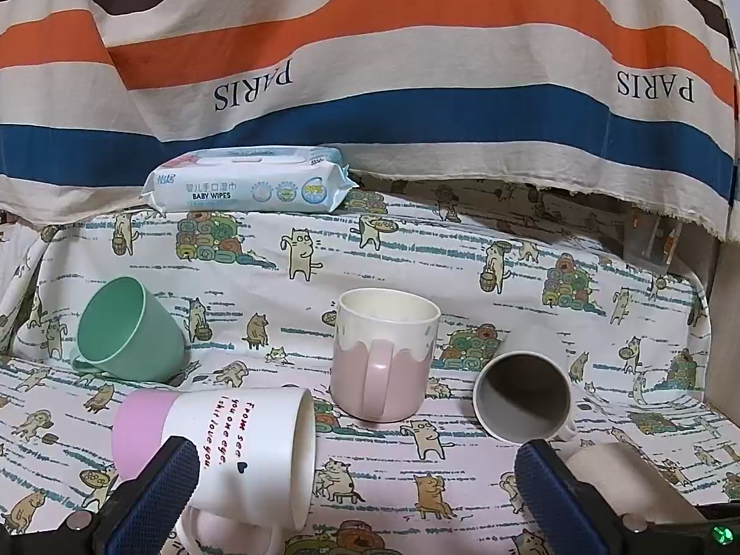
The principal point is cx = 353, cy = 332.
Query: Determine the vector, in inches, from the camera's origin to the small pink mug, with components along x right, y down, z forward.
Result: [0.9, -0.1, 10.5]
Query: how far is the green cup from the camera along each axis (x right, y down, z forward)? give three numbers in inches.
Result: [-7.2, 0.6, 12.2]
